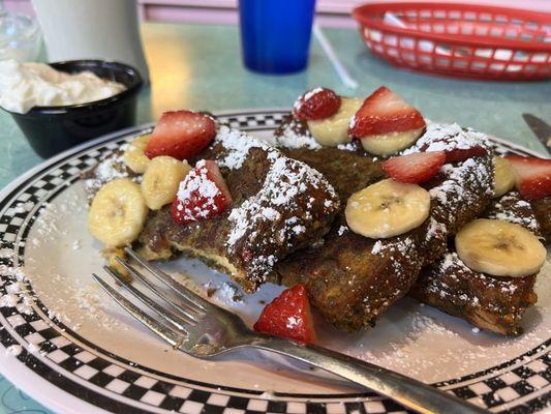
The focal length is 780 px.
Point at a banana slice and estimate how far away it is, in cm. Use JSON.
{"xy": [499, 248], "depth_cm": 28.1}
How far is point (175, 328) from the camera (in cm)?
26.9
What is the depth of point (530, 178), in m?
0.318
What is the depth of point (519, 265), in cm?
27.4
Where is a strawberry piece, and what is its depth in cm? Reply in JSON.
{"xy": [385, 115], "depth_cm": 32.3}
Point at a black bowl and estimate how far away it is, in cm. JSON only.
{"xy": [82, 115], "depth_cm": 37.1}
